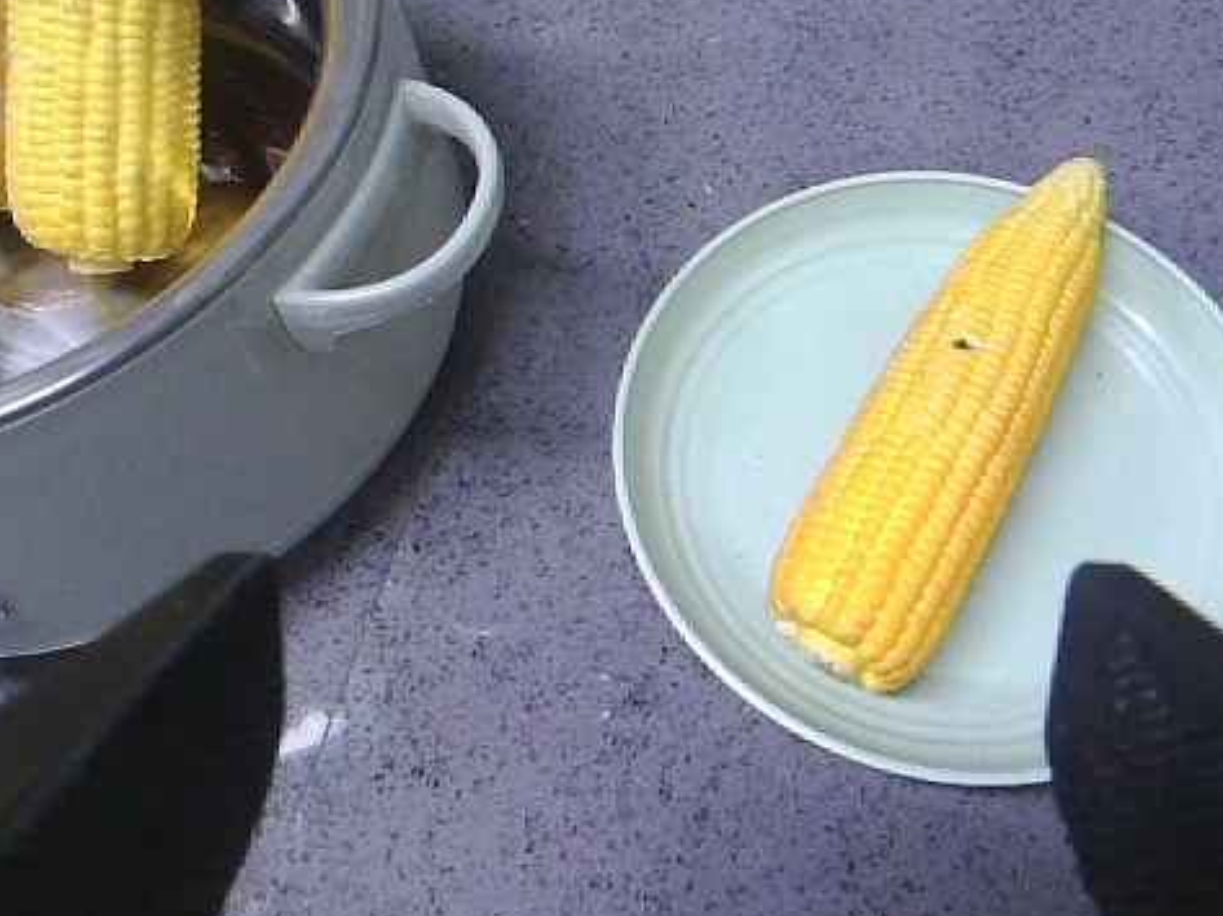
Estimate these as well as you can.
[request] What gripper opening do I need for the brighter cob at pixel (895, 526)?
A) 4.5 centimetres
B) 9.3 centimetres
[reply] A
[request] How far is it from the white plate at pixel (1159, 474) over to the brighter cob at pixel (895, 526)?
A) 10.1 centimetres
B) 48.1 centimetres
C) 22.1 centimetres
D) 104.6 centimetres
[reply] A
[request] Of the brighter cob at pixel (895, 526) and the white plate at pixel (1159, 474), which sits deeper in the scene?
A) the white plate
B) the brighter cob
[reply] A
